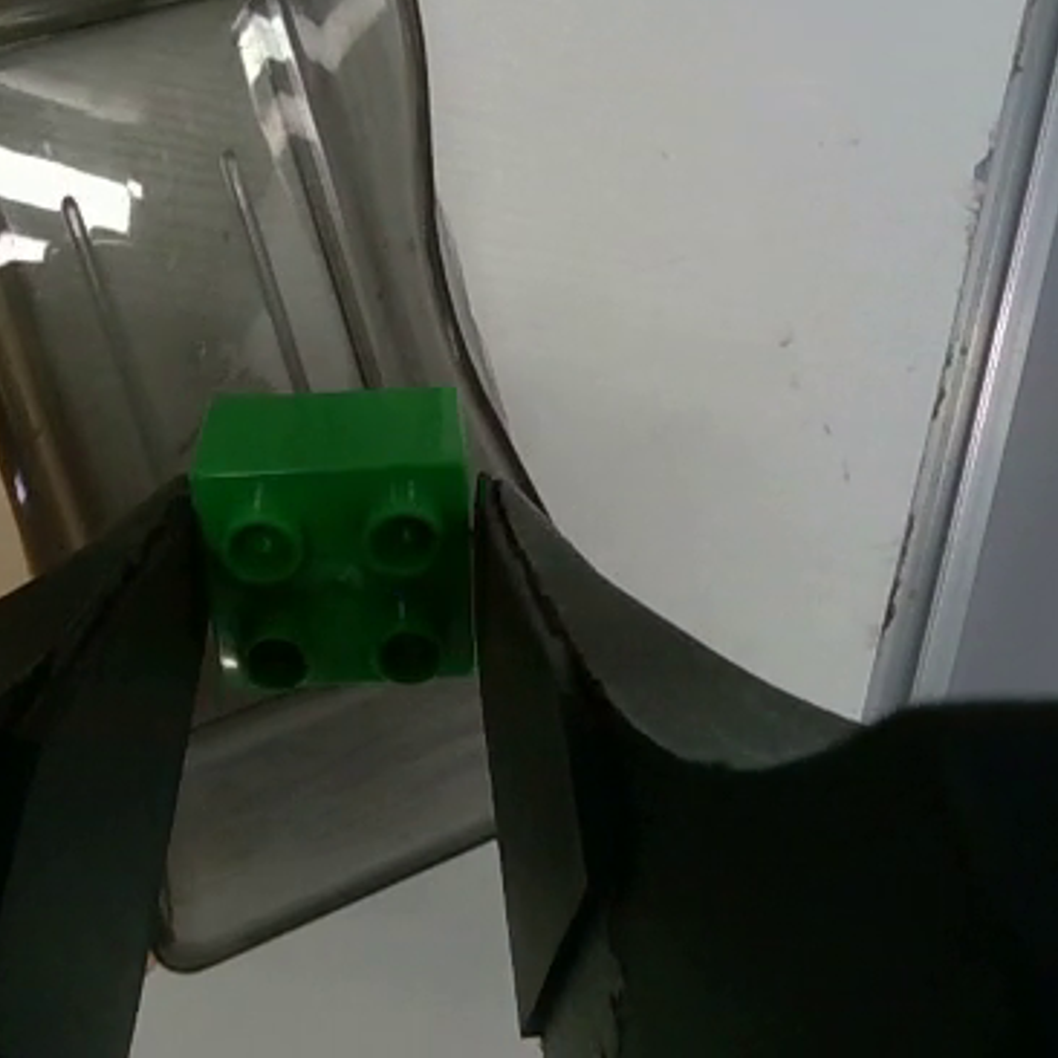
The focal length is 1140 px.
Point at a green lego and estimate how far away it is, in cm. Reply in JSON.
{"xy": [333, 495], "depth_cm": 13.5}
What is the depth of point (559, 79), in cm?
23.7
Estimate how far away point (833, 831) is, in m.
0.043
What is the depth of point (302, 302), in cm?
23.0
